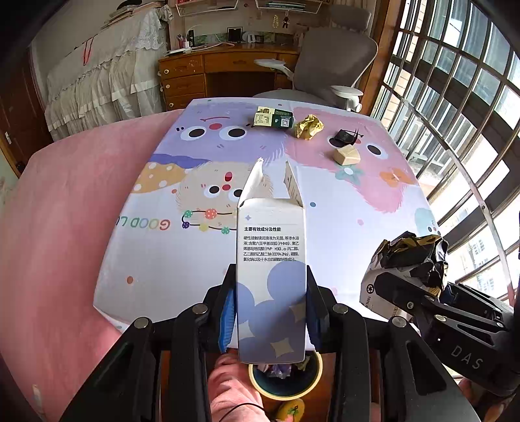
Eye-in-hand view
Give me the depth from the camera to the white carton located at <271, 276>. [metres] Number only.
0.096

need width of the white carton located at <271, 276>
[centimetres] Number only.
3.5

